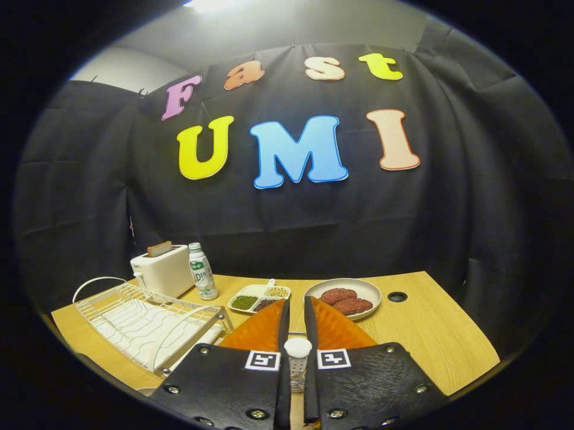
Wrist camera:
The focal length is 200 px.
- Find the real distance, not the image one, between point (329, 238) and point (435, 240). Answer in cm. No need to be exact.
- 43 cm
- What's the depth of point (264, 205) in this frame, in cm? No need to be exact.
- 72 cm
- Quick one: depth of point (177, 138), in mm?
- 776 mm
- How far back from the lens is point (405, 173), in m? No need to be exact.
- 0.60 m
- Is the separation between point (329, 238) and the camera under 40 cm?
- no
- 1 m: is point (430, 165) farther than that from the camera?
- no
